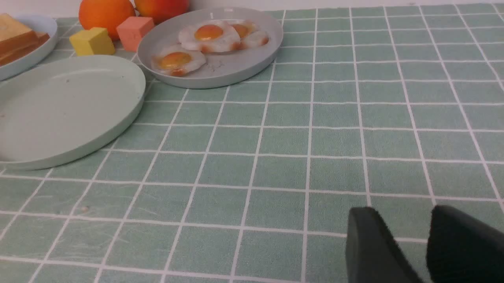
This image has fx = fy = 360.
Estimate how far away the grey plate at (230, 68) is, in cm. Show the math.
Real span ≈ 18.3 cm
Edges: (139, 59), (282, 36)
Span in the image = √((282 − 139)² + (59 − 36)²) = 145 px
Depth = focal length × real span / span in the image = 360 × 18.3 / 145 = 45.4 cm
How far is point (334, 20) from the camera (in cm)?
50.3
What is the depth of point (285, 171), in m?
0.309
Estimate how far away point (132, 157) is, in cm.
34.2
